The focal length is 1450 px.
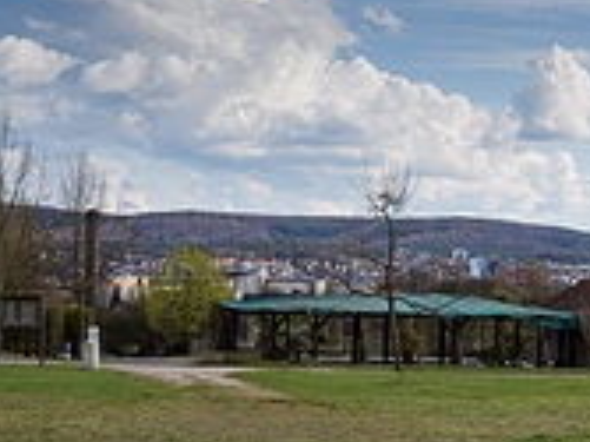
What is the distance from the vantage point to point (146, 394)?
2960 cm

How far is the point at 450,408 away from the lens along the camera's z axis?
89.7 ft

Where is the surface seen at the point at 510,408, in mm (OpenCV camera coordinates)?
(4097, 3557, 27403)

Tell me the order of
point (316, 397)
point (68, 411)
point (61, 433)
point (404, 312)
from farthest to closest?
point (404, 312)
point (316, 397)
point (68, 411)
point (61, 433)

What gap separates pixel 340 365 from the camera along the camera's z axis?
55254 millimetres

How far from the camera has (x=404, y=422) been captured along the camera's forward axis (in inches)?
942

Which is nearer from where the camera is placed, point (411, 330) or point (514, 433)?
point (514, 433)

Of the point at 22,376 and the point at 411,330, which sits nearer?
the point at 22,376

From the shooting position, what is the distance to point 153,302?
254ft

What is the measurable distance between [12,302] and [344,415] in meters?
43.1

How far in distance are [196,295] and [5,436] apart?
5880 centimetres

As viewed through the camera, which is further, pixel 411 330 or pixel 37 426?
pixel 411 330

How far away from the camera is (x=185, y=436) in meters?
20.7

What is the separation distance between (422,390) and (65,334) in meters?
38.2

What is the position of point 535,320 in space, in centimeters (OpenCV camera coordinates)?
(1034, 426, 6203)

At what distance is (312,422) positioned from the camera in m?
23.7

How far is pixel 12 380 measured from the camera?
33.1 meters

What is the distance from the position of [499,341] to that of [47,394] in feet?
130

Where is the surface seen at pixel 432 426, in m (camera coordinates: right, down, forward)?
(2.23, 3.30, 23.29)

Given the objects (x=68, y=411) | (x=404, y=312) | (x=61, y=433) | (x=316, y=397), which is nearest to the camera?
(x=61, y=433)

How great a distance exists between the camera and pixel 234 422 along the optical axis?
23.2m

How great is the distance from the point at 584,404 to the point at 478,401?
2169 mm

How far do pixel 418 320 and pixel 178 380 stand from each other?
32.2 m
